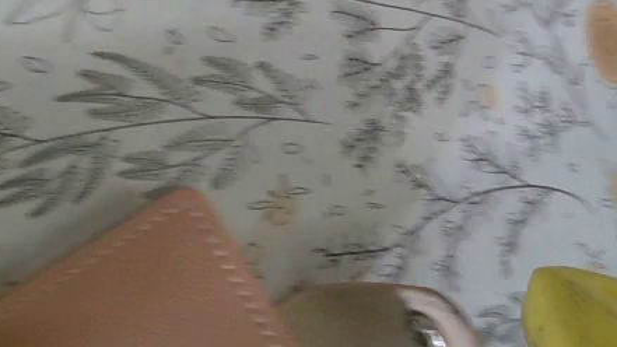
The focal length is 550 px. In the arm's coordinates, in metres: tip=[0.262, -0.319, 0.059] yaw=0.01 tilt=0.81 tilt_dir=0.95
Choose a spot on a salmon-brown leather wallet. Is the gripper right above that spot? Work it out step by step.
Salmon-brown leather wallet: at (150, 332)
Going straight down, the gripper lands at: (196, 285)
Error right in the image ≈ -0.009 m
Error up in the image ≈ -0.009 m
Image right, in the arm's axes = (cos(yaw), sin(yaw)) = (cos(0.01), sin(0.01)) = (1.000, 0.010)
Image up, in the arm's axes = (-sin(yaw), cos(yaw)) = (-0.010, 1.000)
Move = error right * image right + error up * image up = -0.009 * (1.000, 0.010) + (-0.009) * (-0.010, 1.000) = (-0.009, -0.009) m
New position = tip + move = (0.262, -0.319) + (-0.009, -0.009) = (0.253, -0.328) m
Distance to move = sqrt((-0.009)^2 + (-0.009)^2) = 0.013 m
Lined up (within 0.02 m)? 0.013 < 0.02, so yes
